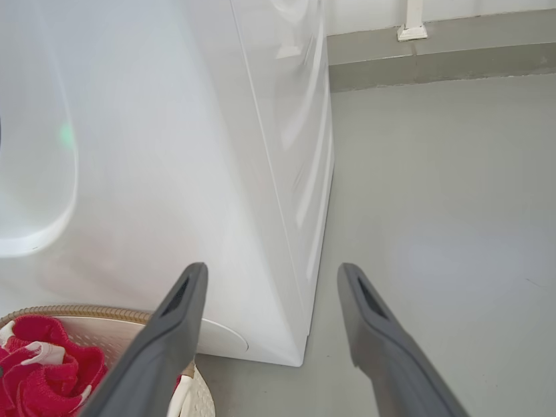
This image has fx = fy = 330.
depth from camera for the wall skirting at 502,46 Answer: ~87.0 centimeters
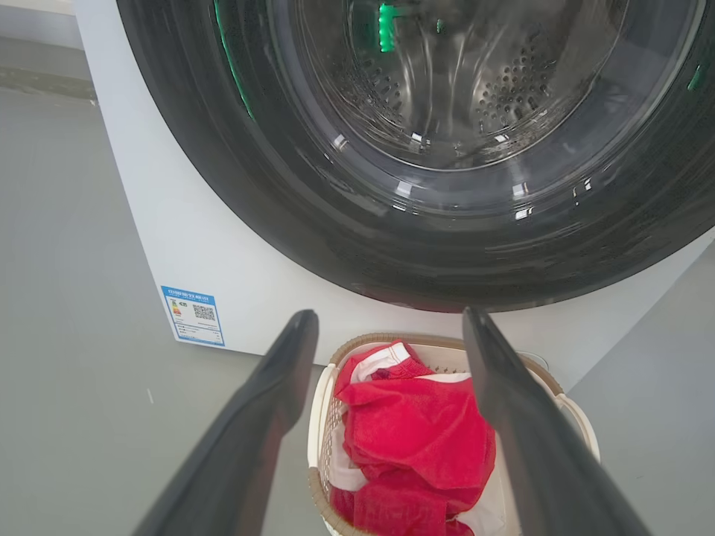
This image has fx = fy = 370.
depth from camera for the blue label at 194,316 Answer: ~52.4 centimeters
